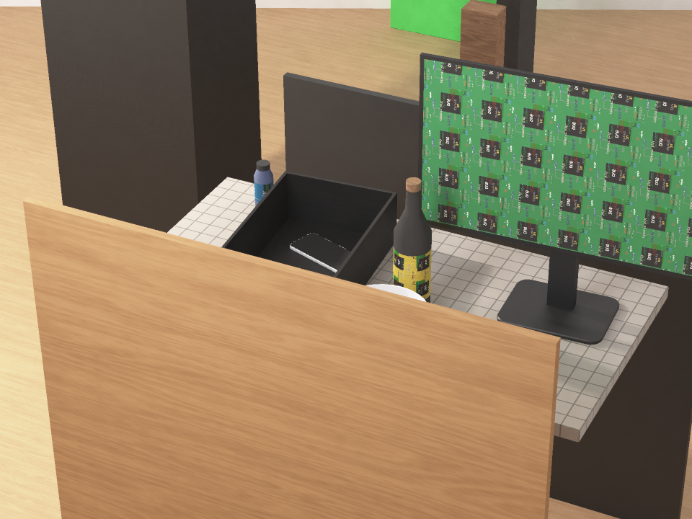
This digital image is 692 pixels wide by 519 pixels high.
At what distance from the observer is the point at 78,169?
16.758ft

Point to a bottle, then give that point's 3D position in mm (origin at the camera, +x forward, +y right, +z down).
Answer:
(262, 179), at (3962, -184, -176)

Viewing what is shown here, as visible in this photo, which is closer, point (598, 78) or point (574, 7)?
point (598, 78)

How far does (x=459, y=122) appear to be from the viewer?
3.50 metres

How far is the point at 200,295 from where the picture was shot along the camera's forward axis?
3.30 meters

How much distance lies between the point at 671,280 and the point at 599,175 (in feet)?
2.37

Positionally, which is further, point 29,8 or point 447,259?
point 29,8

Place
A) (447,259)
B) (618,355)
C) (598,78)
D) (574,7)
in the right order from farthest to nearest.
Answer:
1. (574,7)
2. (598,78)
3. (447,259)
4. (618,355)

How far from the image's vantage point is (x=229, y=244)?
12.021 ft

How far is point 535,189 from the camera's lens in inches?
138.29

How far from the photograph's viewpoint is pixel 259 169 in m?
3.96

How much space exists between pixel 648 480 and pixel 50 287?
1.68m

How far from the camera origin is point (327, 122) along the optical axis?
429.8cm

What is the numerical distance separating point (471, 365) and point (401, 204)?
1.27 m

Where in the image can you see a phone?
[321,251]

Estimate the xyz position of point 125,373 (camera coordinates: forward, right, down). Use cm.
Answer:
(350.1, -43.1, 22.2)

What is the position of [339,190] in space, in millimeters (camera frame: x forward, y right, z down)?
(3866, -13, -149)

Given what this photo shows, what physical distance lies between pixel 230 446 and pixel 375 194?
0.69 meters

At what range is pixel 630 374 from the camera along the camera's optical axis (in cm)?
426.4
